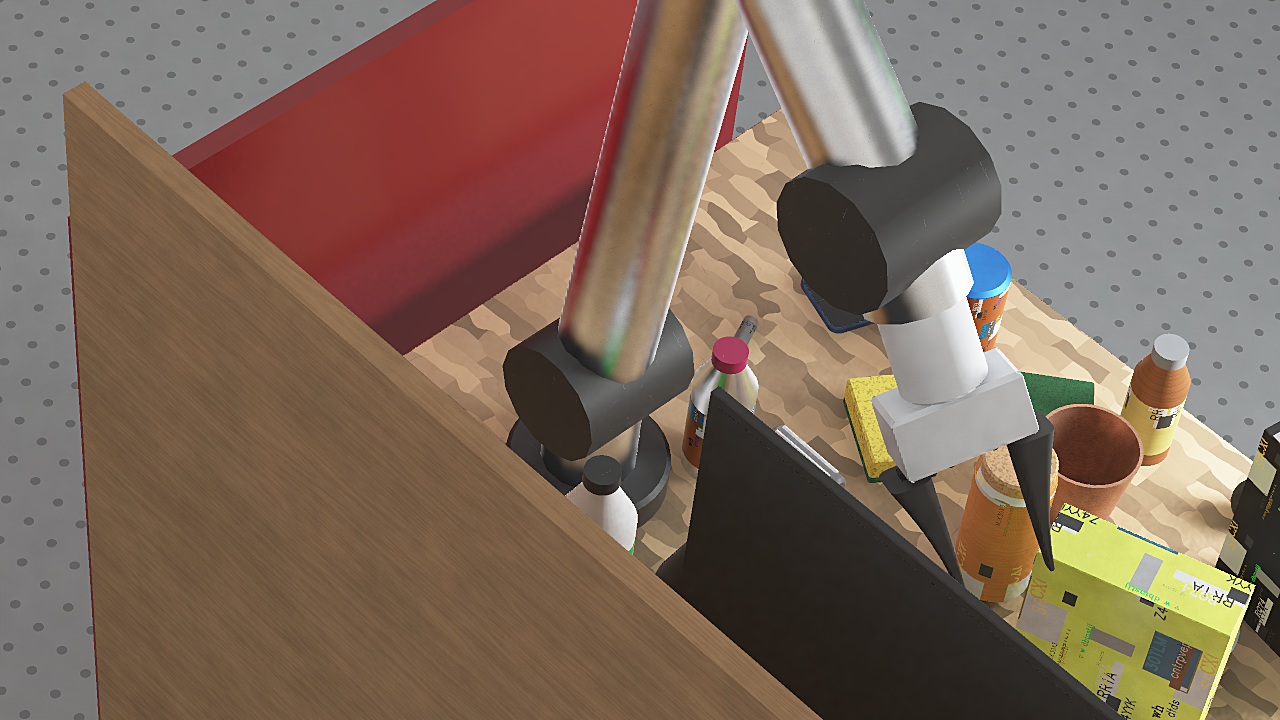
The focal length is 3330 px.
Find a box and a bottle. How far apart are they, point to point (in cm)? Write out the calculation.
Box: pixel (1133, 618), depth ≈ 255.0 cm
Bottle: pixel (1158, 396), depth ≈ 281.8 cm
Gap in the image plane ≈ 17.8 cm
Depth gap = 281.8 − 255.0 = 26.8 cm
Total distance = √(gap in the image plane² + depth gap²) = √(17.8² + 26.8²) = 32.2 cm
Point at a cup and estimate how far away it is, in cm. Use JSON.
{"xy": [1093, 458], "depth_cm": 284.6}
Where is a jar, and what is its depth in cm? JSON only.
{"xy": [998, 530], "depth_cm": 269.7}
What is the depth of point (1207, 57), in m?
4.48
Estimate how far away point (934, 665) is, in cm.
220.0
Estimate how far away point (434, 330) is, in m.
3.05
